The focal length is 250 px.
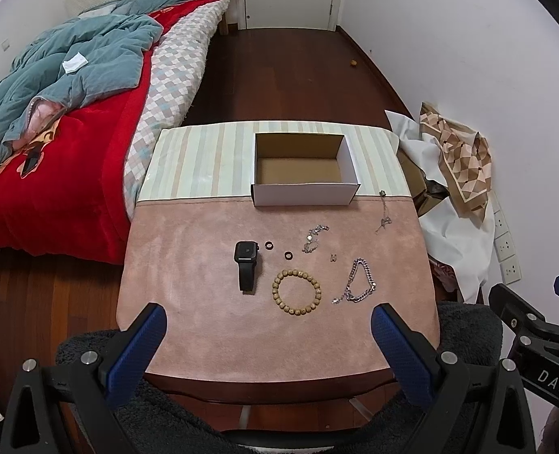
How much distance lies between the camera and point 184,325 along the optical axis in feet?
1.168

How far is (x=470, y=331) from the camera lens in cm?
30.2

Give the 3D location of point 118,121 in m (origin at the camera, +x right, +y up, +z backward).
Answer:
(-0.388, 0.261, -0.472)

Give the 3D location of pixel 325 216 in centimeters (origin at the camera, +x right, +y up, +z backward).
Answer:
(8.5, 2.0, -45.3)

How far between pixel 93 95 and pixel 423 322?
3.354 feet

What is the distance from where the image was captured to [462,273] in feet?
2.224

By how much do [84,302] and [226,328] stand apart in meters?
0.826

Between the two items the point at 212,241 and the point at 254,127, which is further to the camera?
the point at 254,127

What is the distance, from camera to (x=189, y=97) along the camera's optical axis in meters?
0.635

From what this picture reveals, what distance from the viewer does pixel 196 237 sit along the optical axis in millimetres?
423

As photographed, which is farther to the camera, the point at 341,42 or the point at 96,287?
the point at 341,42

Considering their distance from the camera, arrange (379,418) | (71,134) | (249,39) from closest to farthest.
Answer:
(379,418)
(71,134)
(249,39)

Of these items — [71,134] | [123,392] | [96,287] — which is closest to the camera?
[123,392]

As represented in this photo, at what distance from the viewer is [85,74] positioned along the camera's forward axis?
19.18 inches

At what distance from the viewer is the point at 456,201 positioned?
2.445 feet

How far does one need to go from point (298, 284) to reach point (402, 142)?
81.7 cm

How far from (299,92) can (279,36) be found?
3.262 ft

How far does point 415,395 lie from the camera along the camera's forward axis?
63mm

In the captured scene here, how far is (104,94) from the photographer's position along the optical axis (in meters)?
0.528

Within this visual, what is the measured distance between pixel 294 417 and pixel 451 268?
0.736m

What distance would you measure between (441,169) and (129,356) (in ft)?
3.600

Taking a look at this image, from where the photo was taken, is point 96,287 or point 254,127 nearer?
point 254,127

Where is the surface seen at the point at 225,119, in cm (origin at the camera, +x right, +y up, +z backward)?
(-27.8, 56.7, -119.2)
